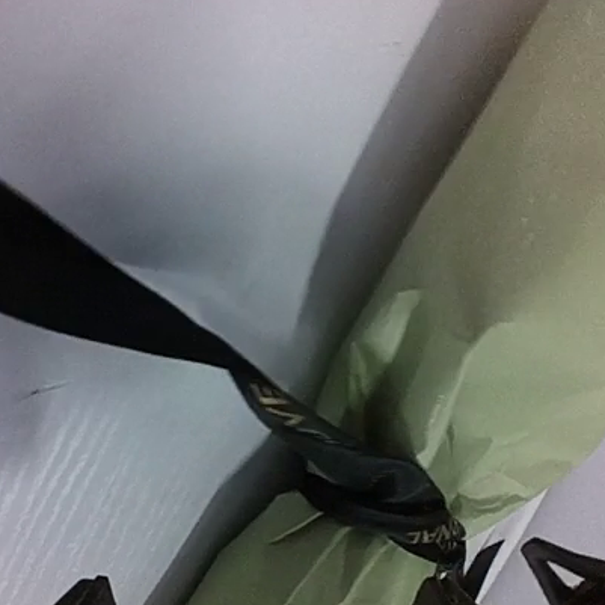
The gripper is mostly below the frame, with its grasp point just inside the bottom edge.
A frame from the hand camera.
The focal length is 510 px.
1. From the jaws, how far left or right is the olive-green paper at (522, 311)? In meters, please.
Best guess: 0.07 meters right.
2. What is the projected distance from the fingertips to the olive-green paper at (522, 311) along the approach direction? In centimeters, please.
About 6 centimeters.
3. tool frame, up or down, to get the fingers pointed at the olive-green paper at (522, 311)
The gripper should go up.
